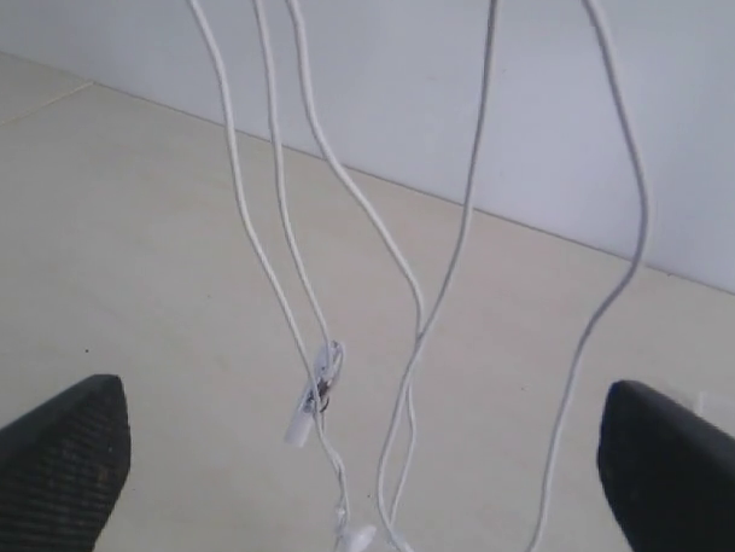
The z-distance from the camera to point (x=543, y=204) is 547 millimeters.
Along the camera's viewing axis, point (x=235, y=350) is 469 millimeters out.
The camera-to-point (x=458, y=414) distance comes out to 419 millimeters.
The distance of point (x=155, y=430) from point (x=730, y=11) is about 470 millimeters.
